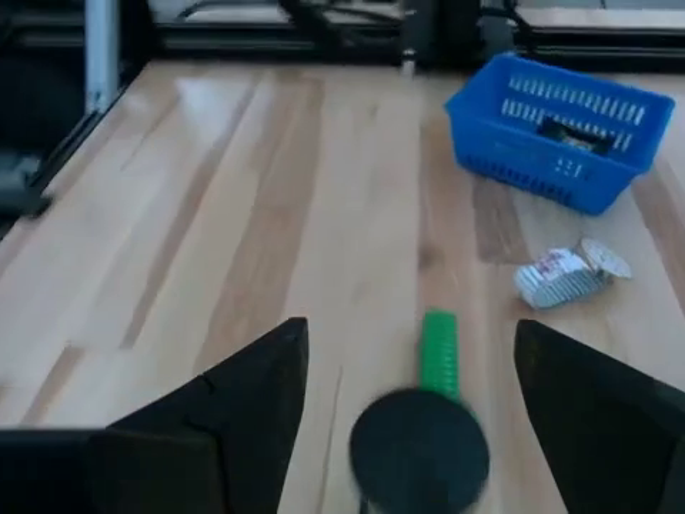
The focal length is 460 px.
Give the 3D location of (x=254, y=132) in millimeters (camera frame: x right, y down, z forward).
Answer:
(-84, -120, 452)

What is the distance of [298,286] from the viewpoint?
0.323 meters

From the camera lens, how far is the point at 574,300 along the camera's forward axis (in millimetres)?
300

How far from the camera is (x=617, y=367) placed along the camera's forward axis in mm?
76

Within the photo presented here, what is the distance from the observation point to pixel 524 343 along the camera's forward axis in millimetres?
98

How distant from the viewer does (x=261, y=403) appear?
0.075 m

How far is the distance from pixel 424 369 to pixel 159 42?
505 mm

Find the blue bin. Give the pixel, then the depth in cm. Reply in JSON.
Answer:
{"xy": [561, 129], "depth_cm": 40.7}

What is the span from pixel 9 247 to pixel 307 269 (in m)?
0.231

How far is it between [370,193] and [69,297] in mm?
232

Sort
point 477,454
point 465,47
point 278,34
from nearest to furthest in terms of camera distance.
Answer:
point 477,454, point 465,47, point 278,34

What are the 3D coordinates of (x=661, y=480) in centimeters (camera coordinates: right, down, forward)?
(4.2, 2.9, 5.8)

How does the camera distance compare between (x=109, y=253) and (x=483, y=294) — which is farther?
(x=109, y=253)

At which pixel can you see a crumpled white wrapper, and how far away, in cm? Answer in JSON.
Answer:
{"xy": [567, 274], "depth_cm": 27.4}

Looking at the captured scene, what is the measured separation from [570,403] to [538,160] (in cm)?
30.5

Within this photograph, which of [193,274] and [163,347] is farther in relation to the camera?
[193,274]

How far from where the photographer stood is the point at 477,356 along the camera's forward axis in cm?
27.9

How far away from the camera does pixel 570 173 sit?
337mm

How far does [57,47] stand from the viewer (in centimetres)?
57.0
